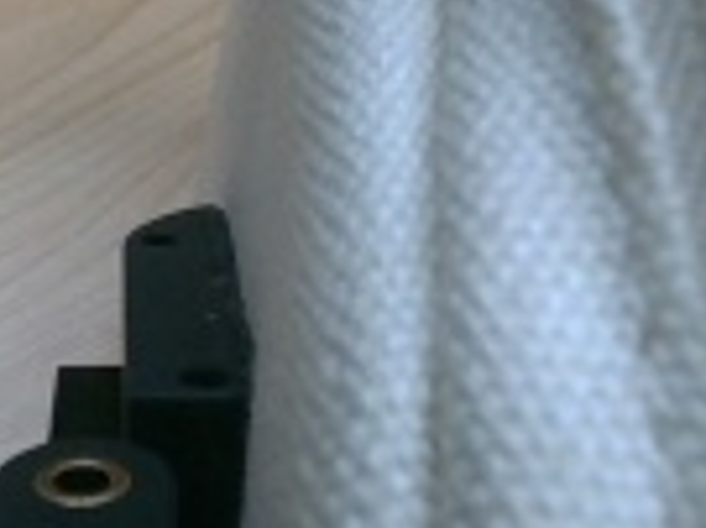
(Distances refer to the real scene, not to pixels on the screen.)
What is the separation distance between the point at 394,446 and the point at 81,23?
0.726 ft

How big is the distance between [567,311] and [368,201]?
16mm

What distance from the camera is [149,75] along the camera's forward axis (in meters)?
0.27

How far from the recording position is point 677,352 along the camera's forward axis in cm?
7.1

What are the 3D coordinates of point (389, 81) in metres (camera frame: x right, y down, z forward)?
(0.002, -0.013, 0.084)

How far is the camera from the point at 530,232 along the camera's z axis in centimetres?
7.5

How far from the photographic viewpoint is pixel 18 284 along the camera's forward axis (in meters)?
0.21

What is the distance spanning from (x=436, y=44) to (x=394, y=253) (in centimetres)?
1.7

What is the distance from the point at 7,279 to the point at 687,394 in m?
0.17

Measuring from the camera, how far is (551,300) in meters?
0.07

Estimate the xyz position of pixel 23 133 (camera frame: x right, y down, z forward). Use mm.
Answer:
(-71, -28, 238)

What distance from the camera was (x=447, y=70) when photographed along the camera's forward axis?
83 millimetres

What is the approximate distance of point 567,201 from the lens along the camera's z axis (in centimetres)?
7.6

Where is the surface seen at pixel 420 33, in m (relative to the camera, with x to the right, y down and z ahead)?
(0.005, -0.017, 0.085)

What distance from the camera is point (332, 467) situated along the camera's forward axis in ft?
0.23

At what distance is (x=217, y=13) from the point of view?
0.29 metres
